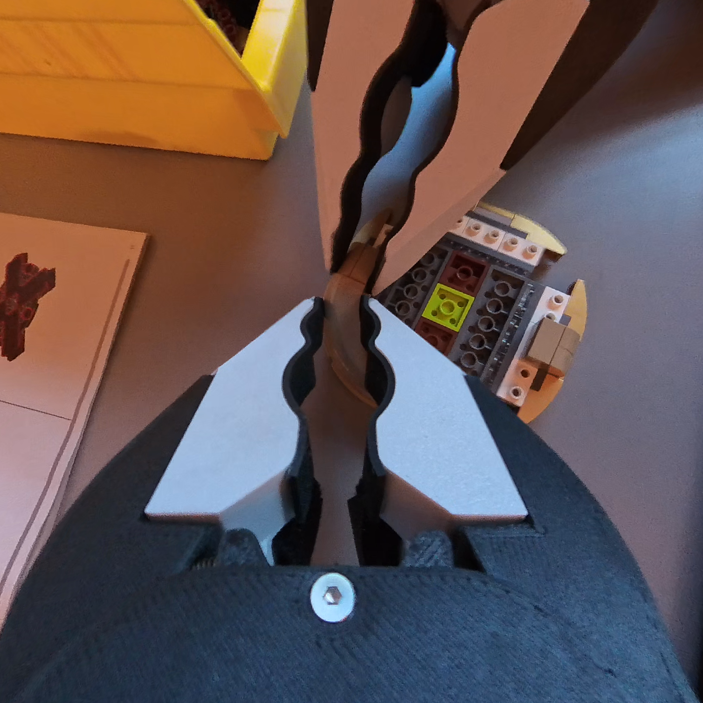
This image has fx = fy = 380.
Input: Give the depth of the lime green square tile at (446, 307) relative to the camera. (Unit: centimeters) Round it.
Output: 15 cm, roughly.
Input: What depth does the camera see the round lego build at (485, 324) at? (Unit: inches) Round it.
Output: Roughly 6 in from the viewpoint.
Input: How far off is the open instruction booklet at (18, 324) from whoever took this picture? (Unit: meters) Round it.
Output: 0.19 m or so.
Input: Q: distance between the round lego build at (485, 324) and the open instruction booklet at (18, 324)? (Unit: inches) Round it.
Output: My estimate is 9 in.
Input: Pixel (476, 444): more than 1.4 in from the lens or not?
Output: Yes.
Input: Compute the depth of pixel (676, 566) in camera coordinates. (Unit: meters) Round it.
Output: Pixel (676, 566) sits about 0.14 m away.
